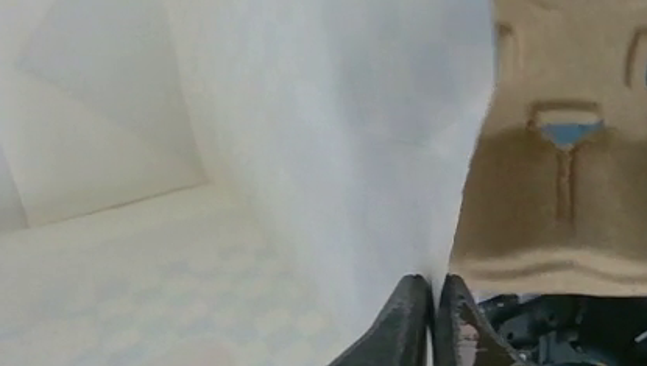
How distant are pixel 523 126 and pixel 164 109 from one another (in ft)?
0.732

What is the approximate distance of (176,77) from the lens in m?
0.365

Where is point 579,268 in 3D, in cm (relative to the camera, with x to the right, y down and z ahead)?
(7.0, 2.3, 17.5)

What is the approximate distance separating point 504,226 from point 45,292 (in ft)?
0.715

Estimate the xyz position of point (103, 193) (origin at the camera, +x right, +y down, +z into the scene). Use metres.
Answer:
(-0.110, 0.006, 0.368)

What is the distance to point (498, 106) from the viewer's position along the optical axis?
7.56 inches

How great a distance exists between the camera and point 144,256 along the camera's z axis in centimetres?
33.0

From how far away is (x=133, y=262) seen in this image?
0.328 meters

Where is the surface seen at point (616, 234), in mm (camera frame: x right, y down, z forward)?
(79, 14, 172)

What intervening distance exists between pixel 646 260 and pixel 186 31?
0.244 metres

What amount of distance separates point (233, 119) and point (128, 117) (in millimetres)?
73

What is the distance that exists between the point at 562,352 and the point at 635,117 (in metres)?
0.386

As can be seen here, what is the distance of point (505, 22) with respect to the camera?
0.169 metres

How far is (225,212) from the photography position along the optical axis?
349 mm

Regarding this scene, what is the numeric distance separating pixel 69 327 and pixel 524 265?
0.671 feet

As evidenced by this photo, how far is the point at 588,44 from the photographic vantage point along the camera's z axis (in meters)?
0.168

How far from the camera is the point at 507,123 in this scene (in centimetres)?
19.5

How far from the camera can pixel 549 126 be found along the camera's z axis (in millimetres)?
193
